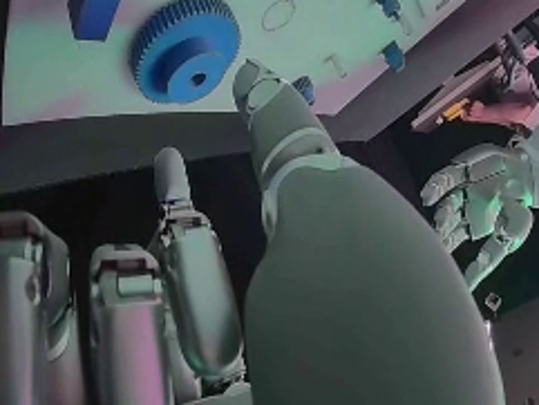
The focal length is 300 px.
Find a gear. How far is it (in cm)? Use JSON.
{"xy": [186, 50], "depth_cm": 13.5}
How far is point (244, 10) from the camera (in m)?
0.155
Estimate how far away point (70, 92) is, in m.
0.139
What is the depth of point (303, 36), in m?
0.206
